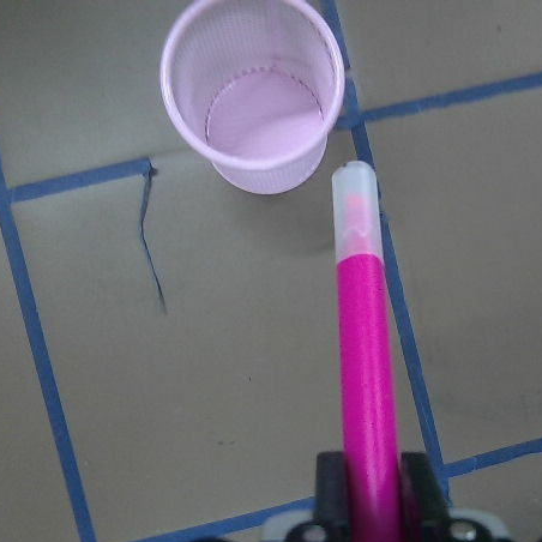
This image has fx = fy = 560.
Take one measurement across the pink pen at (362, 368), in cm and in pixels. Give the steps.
Actual span ≈ 1.4 cm
Opposite edges: (341, 370), (390, 367)
Span in pixels = √((390 − 341)² + (370 − 367)²) = 49 px
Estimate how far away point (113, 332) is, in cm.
37.1
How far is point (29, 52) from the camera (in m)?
0.365
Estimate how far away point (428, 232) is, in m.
0.379
